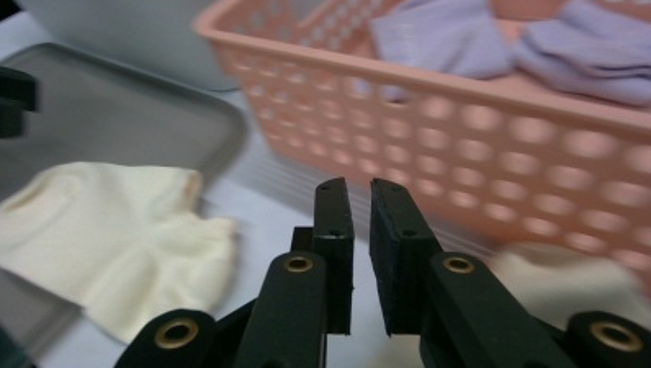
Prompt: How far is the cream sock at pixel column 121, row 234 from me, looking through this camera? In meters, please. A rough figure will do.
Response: 0.18 m

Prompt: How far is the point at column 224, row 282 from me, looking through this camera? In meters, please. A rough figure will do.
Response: 0.16 m

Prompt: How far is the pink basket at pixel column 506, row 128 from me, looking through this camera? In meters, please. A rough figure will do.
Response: 0.11 m

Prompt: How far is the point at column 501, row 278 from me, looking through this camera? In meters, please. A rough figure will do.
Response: 0.14 m

